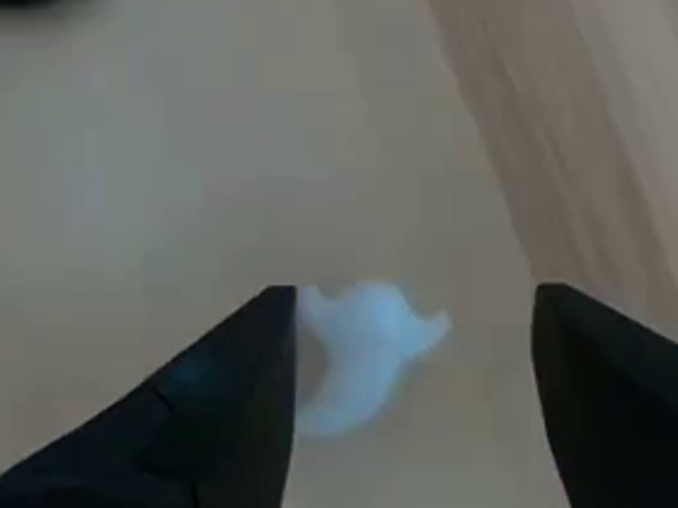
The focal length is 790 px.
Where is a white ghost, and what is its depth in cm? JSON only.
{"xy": [369, 347], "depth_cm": 15.2}
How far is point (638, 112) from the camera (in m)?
0.17
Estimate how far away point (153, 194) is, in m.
0.15
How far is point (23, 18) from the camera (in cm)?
15.0
